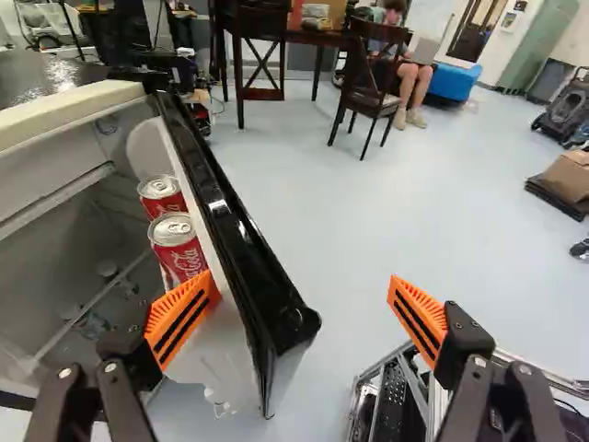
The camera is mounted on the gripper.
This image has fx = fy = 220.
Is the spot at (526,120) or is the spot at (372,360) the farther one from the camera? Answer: the spot at (526,120)
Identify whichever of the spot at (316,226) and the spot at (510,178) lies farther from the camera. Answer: the spot at (510,178)
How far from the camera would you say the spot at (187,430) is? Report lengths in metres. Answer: 0.6m
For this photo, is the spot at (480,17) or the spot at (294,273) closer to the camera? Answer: the spot at (294,273)
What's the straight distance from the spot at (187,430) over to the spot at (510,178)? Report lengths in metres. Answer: 3.0m
